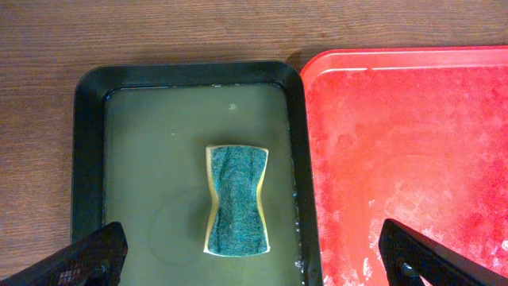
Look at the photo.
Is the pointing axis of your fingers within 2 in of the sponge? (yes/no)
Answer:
No.
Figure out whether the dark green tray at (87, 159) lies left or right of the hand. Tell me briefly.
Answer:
Confirmed: left.
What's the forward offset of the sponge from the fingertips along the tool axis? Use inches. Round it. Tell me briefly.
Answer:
4 in forward.
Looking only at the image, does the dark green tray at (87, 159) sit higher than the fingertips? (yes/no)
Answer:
Yes.
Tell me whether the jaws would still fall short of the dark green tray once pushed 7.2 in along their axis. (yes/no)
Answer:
No.
